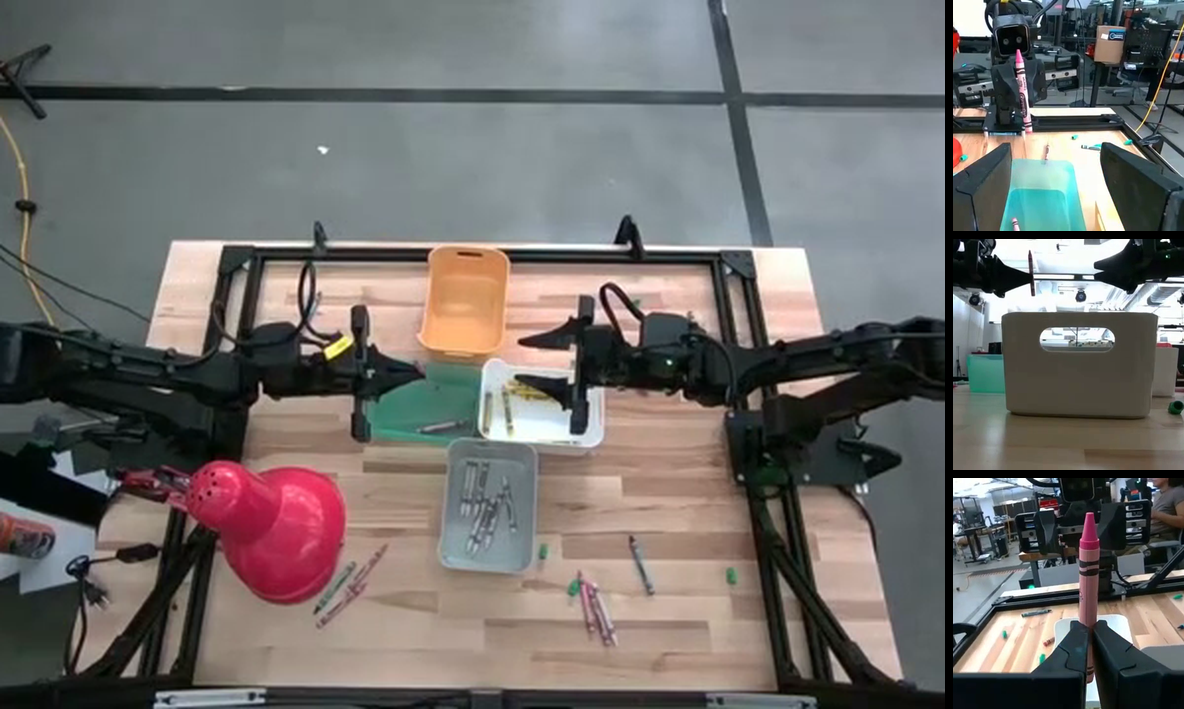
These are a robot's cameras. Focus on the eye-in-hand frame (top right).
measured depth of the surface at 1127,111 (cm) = 307
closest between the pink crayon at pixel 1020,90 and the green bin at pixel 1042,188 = pink crayon
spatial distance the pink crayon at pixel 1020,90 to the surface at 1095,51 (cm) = 219
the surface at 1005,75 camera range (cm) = 26
